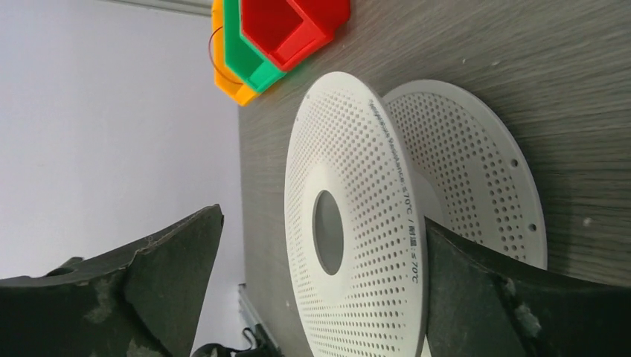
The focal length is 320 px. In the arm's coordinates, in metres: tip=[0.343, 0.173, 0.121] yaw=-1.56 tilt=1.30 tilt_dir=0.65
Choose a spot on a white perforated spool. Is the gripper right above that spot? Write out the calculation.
White perforated spool: at (358, 171)
Spot straight below the gripper: (353, 214)
Error right in the picture: about 0.007 m
Error up in the picture: about 0.021 m
Picture right, in the arm's axes = (cos(yaw), sin(yaw)) = (cos(-1.56), sin(-1.56)) = (0.011, -1.000)
Picture up, in the arm's axes = (-sin(yaw), cos(yaw)) = (1.000, 0.011)
Move = error right * picture right + error up * picture up = 0.007 * (0.011, -1.000) + 0.021 * (1.000, 0.011) = (0.021, -0.007) m
Target = tip + move = (0.343, 0.173) + (0.021, -0.007) = (0.364, 0.166) m
Distance to move = sqrt(0.021^2 + (-0.007)^2) = 0.022 m
Lined up (within 0.02 m)? 0.022 >= 0.02, so no
